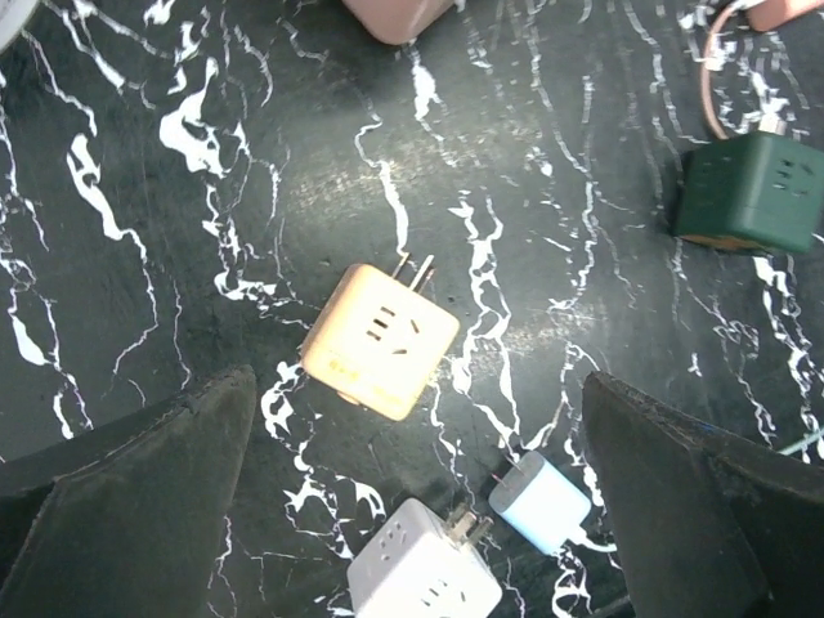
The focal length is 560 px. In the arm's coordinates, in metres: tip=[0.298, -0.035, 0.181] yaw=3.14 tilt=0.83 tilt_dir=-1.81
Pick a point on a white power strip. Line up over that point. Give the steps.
White power strip: at (417, 572)
Going straight down, the gripper lands at: (359, 334)
Offset right in the image ≈ 0.028 m
Offset up in the image ≈ -0.119 m
Image right, in the arm's axes = (cos(yaw), sin(yaw)) = (cos(3.14), sin(3.14)) = (-1.000, 0.002)
Image up, in the arm's axes = (-sin(yaw), cos(yaw)) = (-0.002, -1.000)
Move = offset right × image right + offset up × image up = 0.028 × (-1.000, 0.002) + (-0.119) × (-0.002, -1.000) = (-0.028, 0.119) m
Goal = tip + move = (0.298, -0.035) + (-0.028, 0.119) = (0.270, 0.084) m
Length of the move = √((-0.028)² + 0.119²) = 0.122 m
Lined up before the move (within 0.02 m)? 0.122 ≥ 0.02, so no
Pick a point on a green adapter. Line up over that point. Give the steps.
Green adapter: at (758, 174)
Going straight down, the gripper lands at: (359, 334)
Offset right in the image ≈ 0.214 m
Offset up in the image ≈ 0.081 m
Image right, in the arm's axes = (cos(yaw), sin(yaw)) = (cos(3.14), sin(3.14)) = (-1.000, 0.002)
Image up, in the arm's axes = (-sin(yaw), cos(yaw)) = (-0.002, -1.000)
Move = offset right × image right + offset up × image up = 0.214 × (-1.000, 0.002) + 0.081 × (-0.002, -1.000) = (-0.214, -0.081) m
Goal = tip + move = (0.298, -0.035) + (-0.214, -0.081) = (0.084, -0.116) m
Length of the move = √((-0.214)² + (-0.081)²) = 0.229 m
Lined up before the move (within 0.02 m)? 0.229 ≥ 0.02, so no
